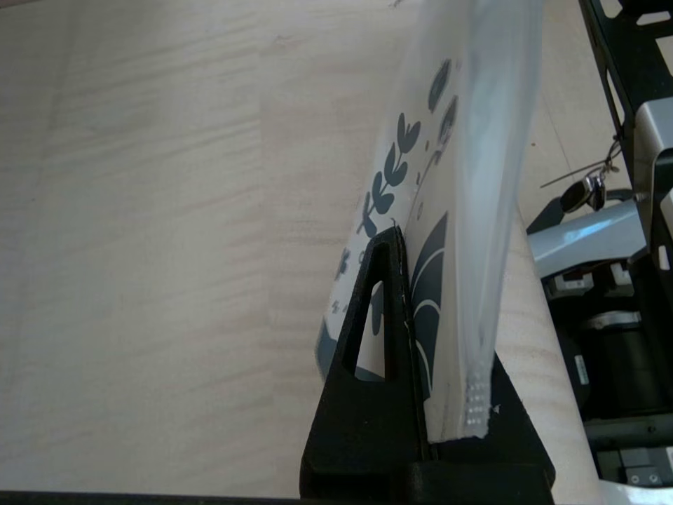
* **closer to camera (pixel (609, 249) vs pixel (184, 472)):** pixel (184, 472)
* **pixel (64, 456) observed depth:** 201 mm
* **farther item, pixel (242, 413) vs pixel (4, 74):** pixel (4, 74)
